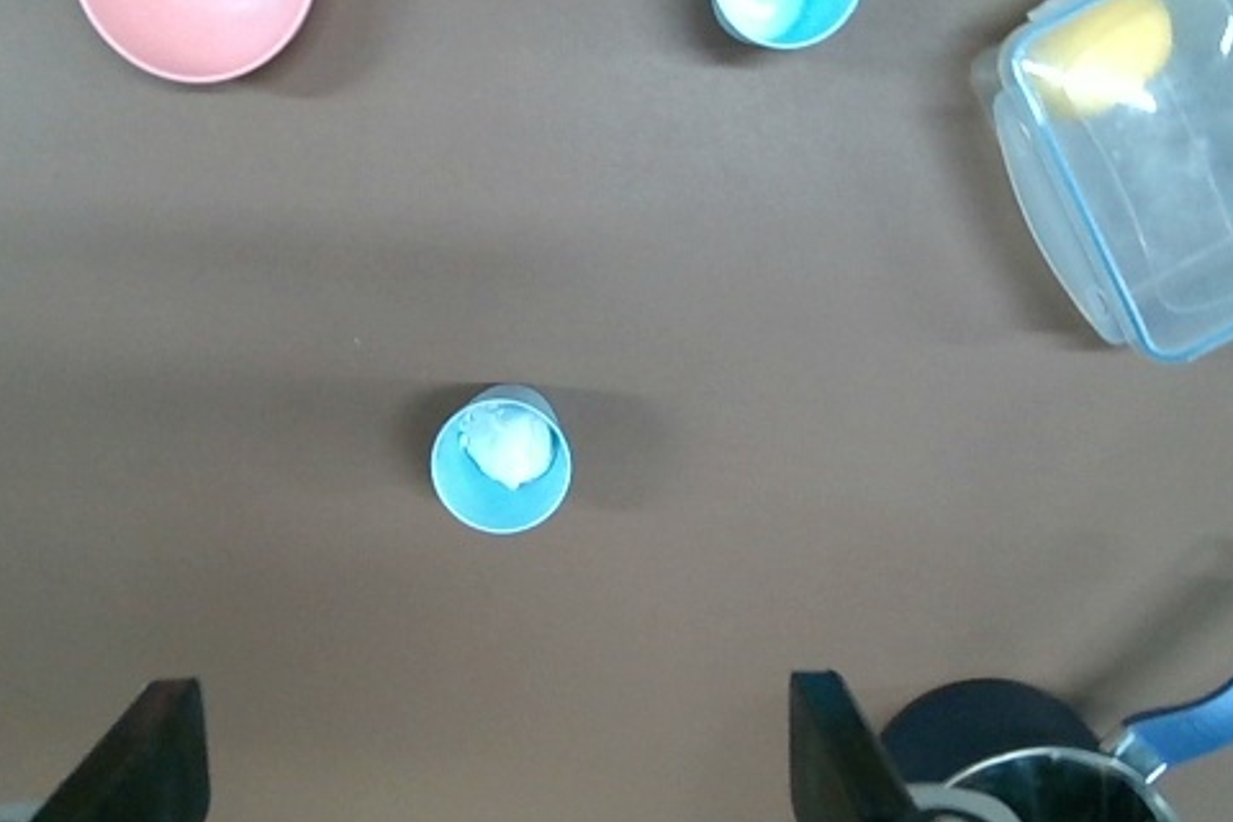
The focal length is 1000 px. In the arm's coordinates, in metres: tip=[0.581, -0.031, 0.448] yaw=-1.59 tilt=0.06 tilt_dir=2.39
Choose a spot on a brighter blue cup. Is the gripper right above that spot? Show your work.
Brighter blue cup: pixel (484, 502)
Spot straight below the gripper: (572, 303)
Gap right in the image ≈ -0.055 m
Gap up in the image ≈ -0.118 m
Image right, in the arm's axes = (cos(yaw), sin(yaw)) = (cos(-1.59), sin(-1.59)) = (-0.019, -1.000)
Image up, in the arm's axes = (-sin(yaw), cos(yaw)) = (1.000, -0.019)
Move = gap right × image right + gap up × image up = -0.055 × (-0.019, -1.000) + (-0.118) × (1.000, -0.019) = (-0.117, 0.057) m
Goal = tip + move = (0.581, -0.031) + (-0.117, 0.057) = (0.464, 0.026) m
Length of the move = √((-0.117)² + 0.057²) = 0.130 m
Lined up (within 0.02 m)? 0.130 ≥ 0.02, so no
